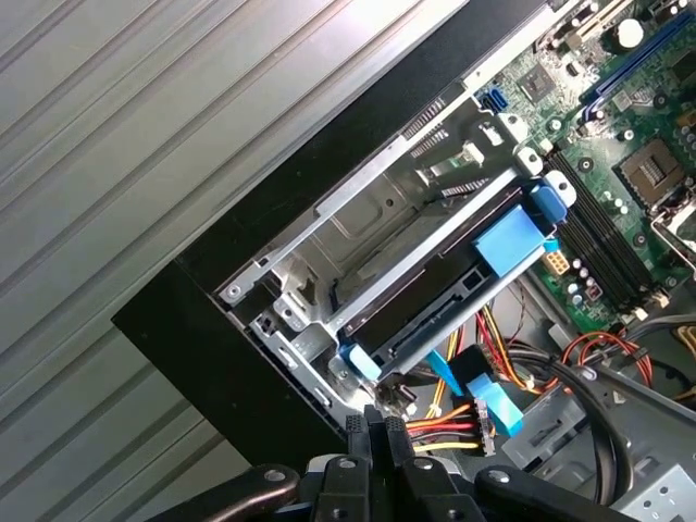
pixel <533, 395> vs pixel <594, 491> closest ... pixel <594, 491>
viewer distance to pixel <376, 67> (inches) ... 12.9
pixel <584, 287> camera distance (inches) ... 13.0
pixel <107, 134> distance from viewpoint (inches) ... 12.6
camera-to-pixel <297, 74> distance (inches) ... 12.8
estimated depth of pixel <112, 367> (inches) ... 13.3
